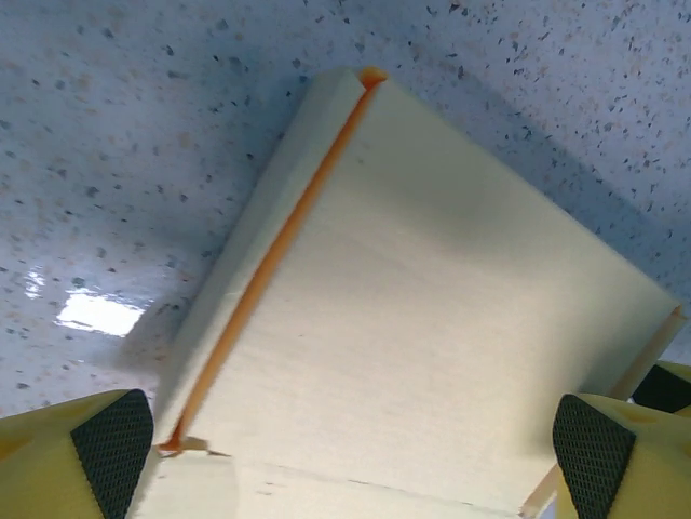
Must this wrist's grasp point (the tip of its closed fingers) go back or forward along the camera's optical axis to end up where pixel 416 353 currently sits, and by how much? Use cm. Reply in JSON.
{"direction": "forward", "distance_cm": 2.5}

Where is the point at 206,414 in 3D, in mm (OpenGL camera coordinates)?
(-34, -38, -102)

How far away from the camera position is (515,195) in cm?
10.9

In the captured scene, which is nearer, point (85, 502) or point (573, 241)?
point (85, 502)

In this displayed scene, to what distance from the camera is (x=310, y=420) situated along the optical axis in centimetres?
11.2

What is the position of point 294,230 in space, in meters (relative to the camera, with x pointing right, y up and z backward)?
(-0.011, 0.006, -0.093)

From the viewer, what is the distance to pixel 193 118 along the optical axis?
0.388ft

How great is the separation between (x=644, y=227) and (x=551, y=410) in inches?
3.88

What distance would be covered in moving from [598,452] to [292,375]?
68 mm

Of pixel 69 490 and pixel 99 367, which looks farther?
pixel 99 367

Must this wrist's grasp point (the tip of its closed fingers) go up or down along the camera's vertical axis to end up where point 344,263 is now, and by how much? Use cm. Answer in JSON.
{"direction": "up", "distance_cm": 3.3}

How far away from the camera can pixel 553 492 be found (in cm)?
16.3

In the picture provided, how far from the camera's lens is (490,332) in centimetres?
12.4

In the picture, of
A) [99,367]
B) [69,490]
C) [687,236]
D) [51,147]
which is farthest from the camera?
[687,236]

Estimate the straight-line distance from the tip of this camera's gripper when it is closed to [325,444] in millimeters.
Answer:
30

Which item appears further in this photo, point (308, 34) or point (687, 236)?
point (687, 236)

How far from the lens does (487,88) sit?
14.0 cm

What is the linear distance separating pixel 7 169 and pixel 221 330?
7.3 centimetres

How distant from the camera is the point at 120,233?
12.4 cm

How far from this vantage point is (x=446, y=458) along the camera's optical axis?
0.139 meters

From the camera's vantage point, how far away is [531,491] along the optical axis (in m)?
0.161

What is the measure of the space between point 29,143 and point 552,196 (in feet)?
0.570

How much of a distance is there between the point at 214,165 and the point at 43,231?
5.1 cm

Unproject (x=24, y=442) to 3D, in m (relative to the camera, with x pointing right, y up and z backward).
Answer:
(-0.052, -0.030, -0.068)

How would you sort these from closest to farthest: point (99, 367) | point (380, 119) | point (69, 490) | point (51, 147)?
point (69, 490)
point (380, 119)
point (51, 147)
point (99, 367)

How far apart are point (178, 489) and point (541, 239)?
118 millimetres

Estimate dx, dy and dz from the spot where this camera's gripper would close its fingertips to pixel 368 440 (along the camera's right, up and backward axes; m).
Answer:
(0.006, -0.019, -0.031)
